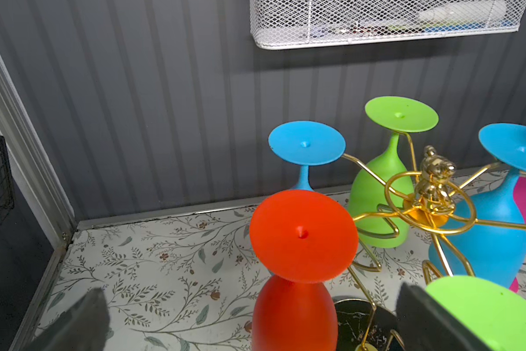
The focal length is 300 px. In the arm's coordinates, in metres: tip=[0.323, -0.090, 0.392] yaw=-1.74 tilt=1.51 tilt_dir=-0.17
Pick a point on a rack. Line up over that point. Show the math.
Rack: pixel (434, 184)
Spot straight below the gripper: below the image
Offset right in the image ~ 0.141 m
Offset up in the image ~ 0.124 m
Image right, in the arm's axes = (cos(yaw), sin(yaw)) = (cos(-1.74), sin(-1.74)) = (-0.168, -0.986)
Image up, in the arm's axes = (-sin(yaw), cos(yaw)) = (0.986, -0.168)
Move = offset right * image right + offset up * image up = 0.141 * (-0.168, -0.986) + 0.124 * (0.986, -0.168) = (0.099, -0.160) m
Target = tip + move = (0.323, -0.090) + (0.099, -0.160) = (0.422, -0.250) m
Length of the move = sqrt(0.099**2 + (-0.160)**2) = 0.188 m
Lined up already (within 0.02 m)? 0.188 >= 0.02, so no
